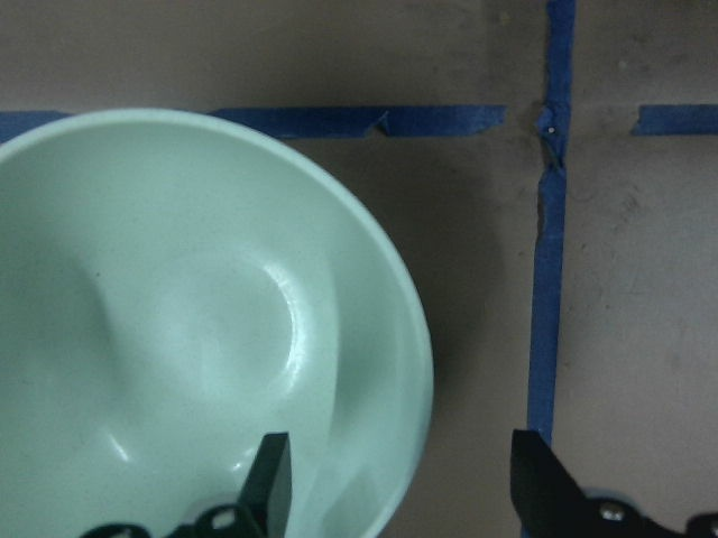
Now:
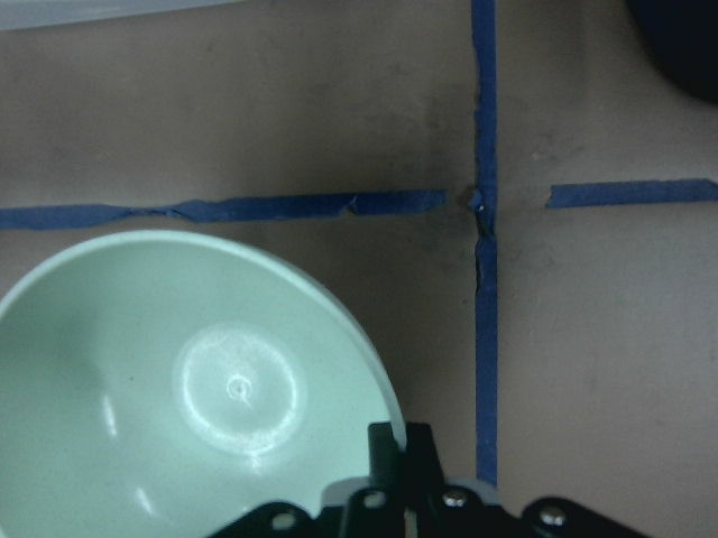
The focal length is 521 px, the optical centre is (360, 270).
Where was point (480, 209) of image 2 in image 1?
[549, 132]
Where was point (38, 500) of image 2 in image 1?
out of view
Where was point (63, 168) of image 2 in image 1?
[5, 62]
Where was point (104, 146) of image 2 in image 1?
[59, 33]
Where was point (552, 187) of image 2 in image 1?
[641, 108]
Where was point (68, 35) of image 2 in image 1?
out of view
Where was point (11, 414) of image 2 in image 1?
out of view
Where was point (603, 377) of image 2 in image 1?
[688, 354]
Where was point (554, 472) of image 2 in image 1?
[620, 470]
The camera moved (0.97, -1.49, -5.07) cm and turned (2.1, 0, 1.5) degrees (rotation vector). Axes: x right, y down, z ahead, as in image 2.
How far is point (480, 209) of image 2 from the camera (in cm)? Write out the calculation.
Match in image 1: (549, 132)
Lens distortion: small
Corrected for the turn = (549, 132) rotated by (-2.1, 0, -1.5) degrees = (544, 147)
Parallax in x = 544 - 480 = 64 px
Pixels from centre = 544 - 360 = 184 px
Depth = (focal length * move right - pixels from centre * move ahead) / parallax = (521 * 0.97 - 184 * (-5.07)) / 64 = (505.37 - (-932.88)) / 64 = 1438.25 / 64 = 22.5 cm
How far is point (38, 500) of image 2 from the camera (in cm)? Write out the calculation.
Match in image 1: out of view, so can't triangulate
Depth by eye ≈ 17.8 cm
